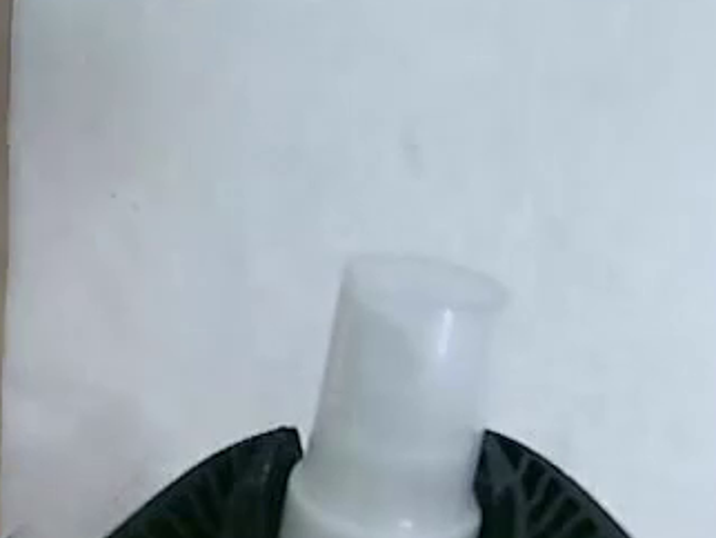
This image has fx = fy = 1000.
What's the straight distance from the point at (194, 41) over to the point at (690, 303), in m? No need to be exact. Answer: about 0.13 metres
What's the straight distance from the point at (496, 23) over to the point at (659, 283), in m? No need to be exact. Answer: about 0.07 metres
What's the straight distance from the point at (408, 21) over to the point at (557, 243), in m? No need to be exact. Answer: about 0.06 metres
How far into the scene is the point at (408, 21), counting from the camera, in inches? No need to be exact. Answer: about 10 inches
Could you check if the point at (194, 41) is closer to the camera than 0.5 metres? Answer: yes
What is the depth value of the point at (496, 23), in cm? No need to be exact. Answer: about 24 centimetres
